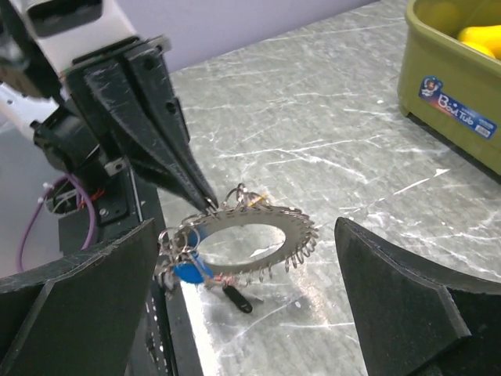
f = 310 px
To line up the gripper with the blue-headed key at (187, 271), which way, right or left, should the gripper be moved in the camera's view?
left

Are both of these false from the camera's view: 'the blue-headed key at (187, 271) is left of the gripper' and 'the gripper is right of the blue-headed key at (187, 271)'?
no

